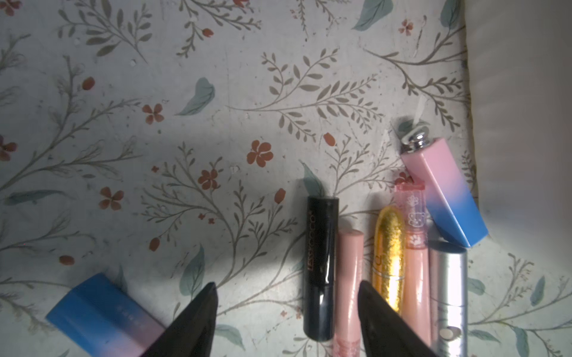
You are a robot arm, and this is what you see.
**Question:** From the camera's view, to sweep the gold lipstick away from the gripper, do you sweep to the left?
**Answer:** no

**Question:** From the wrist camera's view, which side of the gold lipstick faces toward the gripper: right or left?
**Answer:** left

